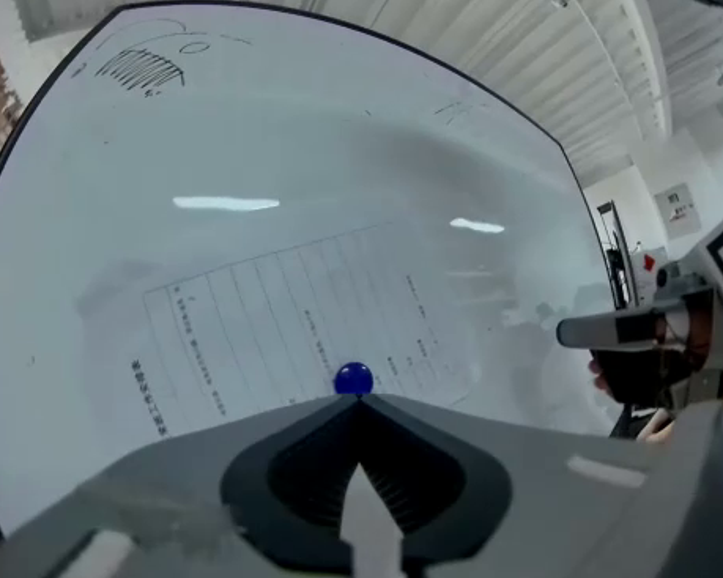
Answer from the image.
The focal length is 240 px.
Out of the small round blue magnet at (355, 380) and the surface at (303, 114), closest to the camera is the small round blue magnet at (355, 380).
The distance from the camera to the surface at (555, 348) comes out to 31 cm.
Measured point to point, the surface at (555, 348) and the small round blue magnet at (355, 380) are 33 cm apart.
